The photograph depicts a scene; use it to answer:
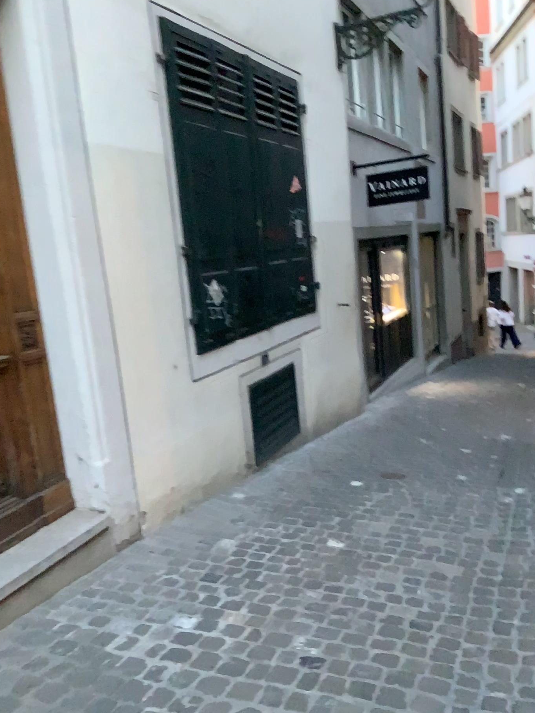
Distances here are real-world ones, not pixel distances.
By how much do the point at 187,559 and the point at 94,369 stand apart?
3.49 ft

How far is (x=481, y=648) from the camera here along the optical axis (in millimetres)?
2291

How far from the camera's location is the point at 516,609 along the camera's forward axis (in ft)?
8.41

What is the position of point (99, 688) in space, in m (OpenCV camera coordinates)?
(-0.57, 1.14, 2.15)

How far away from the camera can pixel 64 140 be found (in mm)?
2982

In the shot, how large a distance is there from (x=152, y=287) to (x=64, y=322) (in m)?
0.64

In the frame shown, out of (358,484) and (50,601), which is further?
(358,484)

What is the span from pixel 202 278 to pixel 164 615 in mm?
2174

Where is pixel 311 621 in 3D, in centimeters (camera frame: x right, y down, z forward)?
(17, 106, 250)

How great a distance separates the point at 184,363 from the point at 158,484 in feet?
2.49

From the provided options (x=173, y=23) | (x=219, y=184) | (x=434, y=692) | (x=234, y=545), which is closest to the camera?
(x=434, y=692)

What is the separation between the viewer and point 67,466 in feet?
10.6

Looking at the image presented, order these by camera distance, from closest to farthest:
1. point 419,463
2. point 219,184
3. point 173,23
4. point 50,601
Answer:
1. point 50,601
2. point 173,23
3. point 219,184
4. point 419,463

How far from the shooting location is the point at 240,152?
4.55m

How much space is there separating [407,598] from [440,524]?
0.94 m

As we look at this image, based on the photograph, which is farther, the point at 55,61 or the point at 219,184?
the point at 219,184

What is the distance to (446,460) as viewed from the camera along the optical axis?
15.7 ft

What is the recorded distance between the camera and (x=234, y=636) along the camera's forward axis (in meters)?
2.42

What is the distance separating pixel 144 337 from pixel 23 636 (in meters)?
1.62

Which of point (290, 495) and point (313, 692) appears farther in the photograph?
point (290, 495)

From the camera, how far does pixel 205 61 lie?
410cm

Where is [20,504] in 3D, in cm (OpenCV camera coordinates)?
(-118, 70, 299)

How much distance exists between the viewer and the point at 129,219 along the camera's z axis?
340cm
